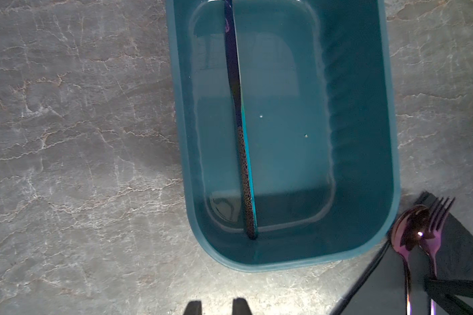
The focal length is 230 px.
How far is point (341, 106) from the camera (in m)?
0.215
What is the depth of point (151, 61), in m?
0.220
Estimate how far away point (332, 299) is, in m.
0.239
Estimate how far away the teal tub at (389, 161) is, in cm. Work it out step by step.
Physical size ≈ 16.3 cm
Edge pixels: (178, 132), (394, 112)
Apparent size = √((394 − 178)² + (132 − 112)²) = 217 px
Distance = focal length × physical size / apparent size = 230 × 16.3 / 217 = 17.3 cm
